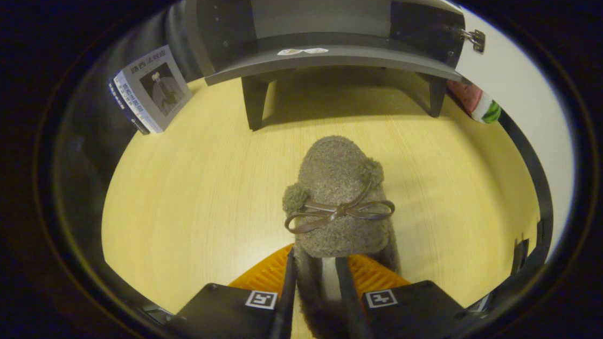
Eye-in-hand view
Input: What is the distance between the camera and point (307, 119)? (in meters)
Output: 0.273 meters
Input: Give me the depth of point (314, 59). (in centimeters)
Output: 15.7 centimeters
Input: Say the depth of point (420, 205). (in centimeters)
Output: 17.7 centimeters
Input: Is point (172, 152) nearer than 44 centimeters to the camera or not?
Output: Yes
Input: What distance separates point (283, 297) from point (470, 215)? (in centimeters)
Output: 26.2 centimeters
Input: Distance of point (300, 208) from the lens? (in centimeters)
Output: 12.2 centimeters
